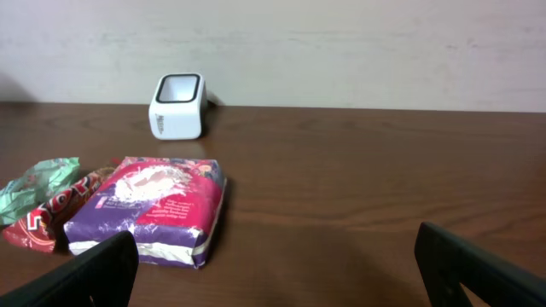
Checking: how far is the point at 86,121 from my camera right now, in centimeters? 56.8 centimeters
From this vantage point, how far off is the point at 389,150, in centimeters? 44.9 centimeters
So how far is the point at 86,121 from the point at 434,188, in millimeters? 642 millimeters
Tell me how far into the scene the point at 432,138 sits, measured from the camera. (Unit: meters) 0.479 meters
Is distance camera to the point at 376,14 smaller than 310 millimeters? no
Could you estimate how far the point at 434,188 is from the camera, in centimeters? 36.6 centimeters
